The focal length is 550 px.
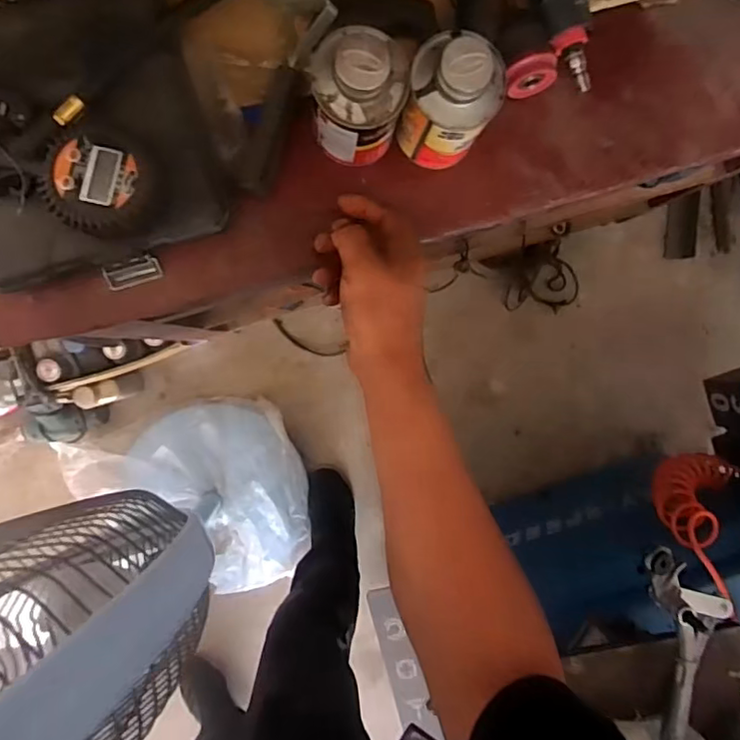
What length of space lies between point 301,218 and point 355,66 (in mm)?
137

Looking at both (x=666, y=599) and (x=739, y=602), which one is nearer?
(x=666, y=599)

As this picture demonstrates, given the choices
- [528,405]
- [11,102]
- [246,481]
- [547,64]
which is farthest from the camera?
[528,405]

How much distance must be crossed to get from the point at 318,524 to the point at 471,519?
924mm

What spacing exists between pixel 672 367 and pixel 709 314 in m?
0.145

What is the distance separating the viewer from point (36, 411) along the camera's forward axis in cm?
105.9

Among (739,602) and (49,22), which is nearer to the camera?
(49,22)

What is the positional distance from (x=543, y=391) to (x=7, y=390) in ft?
3.688

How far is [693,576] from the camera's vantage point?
0.821m

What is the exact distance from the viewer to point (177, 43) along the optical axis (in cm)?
41.3

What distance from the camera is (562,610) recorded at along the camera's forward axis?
30.04 inches

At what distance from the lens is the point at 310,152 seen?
0.450 m

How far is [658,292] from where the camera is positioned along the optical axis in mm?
1292

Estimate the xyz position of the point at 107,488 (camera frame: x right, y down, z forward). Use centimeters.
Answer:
(-51.1, 23.2, 109.3)

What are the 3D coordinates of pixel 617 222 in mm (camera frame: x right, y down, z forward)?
(560, -333, 1239)

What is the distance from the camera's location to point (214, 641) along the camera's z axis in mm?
1245

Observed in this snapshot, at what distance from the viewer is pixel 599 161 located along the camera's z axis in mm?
477

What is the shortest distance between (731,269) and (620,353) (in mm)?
311

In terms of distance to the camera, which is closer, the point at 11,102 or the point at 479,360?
the point at 11,102

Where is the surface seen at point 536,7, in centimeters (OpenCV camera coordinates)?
(13.3, -28.8, 43.7)

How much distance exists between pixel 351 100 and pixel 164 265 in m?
0.197

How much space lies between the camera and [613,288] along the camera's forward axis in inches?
50.75

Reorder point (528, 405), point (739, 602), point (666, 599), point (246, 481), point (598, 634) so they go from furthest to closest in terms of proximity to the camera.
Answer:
point (528, 405) > point (246, 481) > point (739, 602) > point (598, 634) > point (666, 599)
